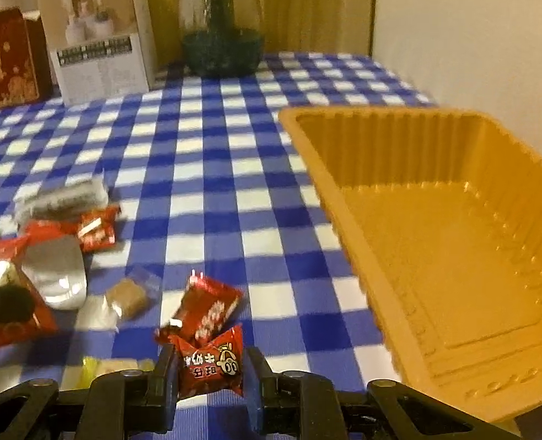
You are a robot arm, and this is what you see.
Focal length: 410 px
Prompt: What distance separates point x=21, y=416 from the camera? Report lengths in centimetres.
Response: 6.2 cm.

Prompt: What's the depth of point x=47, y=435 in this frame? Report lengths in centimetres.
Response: 6.5 cm.

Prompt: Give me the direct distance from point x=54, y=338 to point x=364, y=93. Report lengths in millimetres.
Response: 494 mm.

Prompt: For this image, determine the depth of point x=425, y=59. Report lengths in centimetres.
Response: 55.0 cm.

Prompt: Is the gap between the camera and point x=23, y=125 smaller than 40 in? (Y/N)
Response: Y.

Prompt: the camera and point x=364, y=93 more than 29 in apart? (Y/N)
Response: N.

